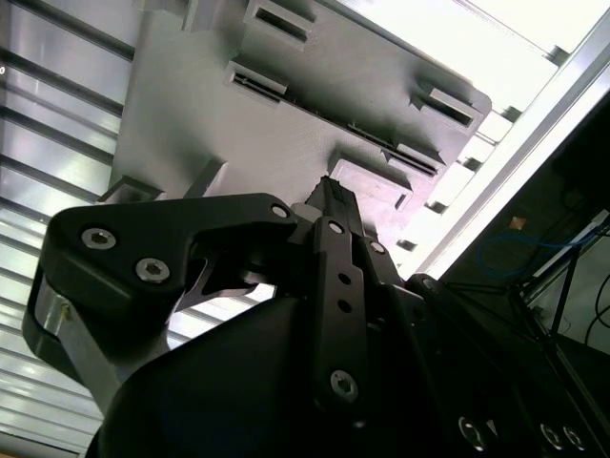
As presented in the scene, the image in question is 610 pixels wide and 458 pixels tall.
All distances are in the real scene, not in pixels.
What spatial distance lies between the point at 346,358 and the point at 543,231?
1.365 metres

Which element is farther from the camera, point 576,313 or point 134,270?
point 576,313

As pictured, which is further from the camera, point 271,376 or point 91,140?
point 91,140

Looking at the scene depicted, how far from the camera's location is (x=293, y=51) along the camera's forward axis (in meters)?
0.227

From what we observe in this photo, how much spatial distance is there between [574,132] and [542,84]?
0.140 feet

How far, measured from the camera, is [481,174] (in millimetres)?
269

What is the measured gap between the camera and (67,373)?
0.084 metres

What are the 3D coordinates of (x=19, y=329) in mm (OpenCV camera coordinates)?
(-294, 107, 385)

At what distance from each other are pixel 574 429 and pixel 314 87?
8.28 inches

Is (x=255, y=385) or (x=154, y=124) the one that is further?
(x=154, y=124)

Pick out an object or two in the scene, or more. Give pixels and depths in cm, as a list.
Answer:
- plate (315,95): 24.1 cm

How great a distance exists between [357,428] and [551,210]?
1.350 m

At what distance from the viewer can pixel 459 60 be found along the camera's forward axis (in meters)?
0.229

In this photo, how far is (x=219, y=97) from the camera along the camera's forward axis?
0.800 ft

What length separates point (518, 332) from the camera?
49.75 inches

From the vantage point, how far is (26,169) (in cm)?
28.7

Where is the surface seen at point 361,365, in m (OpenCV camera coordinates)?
(0.011, 0.027, 0.073)

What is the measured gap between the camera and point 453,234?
11.73 inches
